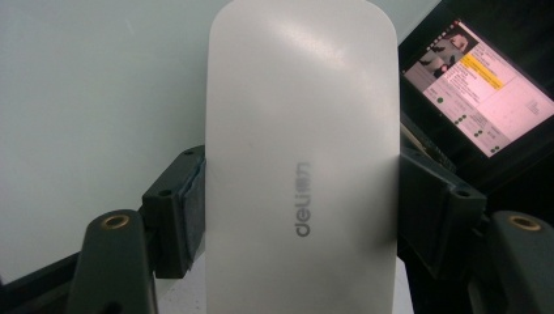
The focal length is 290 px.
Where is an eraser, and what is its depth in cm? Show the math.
Pixel: (301, 149)
Edges: (207, 157), (397, 157)
Span in pixels = 397 - 207 = 190 px
Real span ≈ 6.0 cm
Distance = focal length · real span / span in pixels = 290 · 6.0 / 190 = 9.2 cm
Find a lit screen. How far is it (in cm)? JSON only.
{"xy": [485, 85], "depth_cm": 131.7}
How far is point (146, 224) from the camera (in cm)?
7.0
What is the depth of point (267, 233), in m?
0.088
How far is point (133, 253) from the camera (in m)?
0.057
